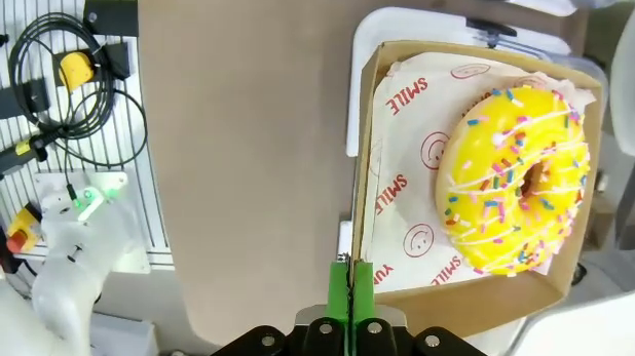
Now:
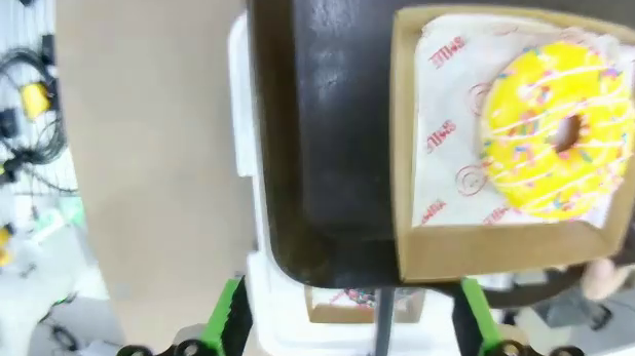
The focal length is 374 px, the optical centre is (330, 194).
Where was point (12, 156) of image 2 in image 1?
[39, 131]
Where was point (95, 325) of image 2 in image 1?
hidden
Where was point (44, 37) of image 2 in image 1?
[88, 2]
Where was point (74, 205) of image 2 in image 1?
[116, 180]
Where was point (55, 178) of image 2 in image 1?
[91, 152]
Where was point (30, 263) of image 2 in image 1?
[76, 244]
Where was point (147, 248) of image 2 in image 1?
[228, 223]
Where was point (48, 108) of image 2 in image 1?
[92, 78]
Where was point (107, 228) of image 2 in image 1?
[184, 205]
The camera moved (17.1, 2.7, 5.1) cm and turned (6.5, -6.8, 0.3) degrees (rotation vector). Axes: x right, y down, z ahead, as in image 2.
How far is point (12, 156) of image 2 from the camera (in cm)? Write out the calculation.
In image 1: (39, 131)
Lens distortion: too large to triangulate
Estimated depth: about 55.2 cm
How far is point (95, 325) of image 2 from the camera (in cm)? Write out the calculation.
In image 1: hidden, so can't triangulate
Estimated depth: about 169.4 cm
